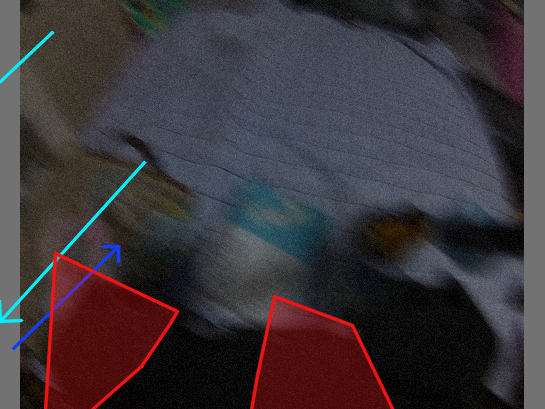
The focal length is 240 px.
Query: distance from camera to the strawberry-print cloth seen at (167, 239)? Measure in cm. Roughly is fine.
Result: approximately 18 cm
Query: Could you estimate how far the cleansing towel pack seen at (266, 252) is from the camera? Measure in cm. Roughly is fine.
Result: approximately 23 cm
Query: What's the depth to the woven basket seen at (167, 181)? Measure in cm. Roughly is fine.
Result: approximately 22 cm
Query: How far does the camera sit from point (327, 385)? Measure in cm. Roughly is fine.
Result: approximately 4 cm
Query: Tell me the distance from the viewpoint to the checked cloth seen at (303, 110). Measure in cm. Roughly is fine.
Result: approximately 37 cm
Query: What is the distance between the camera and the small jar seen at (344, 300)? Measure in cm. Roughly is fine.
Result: approximately 22 cm
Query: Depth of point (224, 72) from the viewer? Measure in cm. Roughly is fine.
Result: approximately 37 cm
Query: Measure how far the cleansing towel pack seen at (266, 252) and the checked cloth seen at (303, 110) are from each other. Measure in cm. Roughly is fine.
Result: approximately 25 cm
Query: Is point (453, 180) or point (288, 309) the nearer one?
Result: point (288, 309)
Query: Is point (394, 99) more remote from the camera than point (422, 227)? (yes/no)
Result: yes
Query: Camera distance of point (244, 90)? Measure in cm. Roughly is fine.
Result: approximately 33 cm
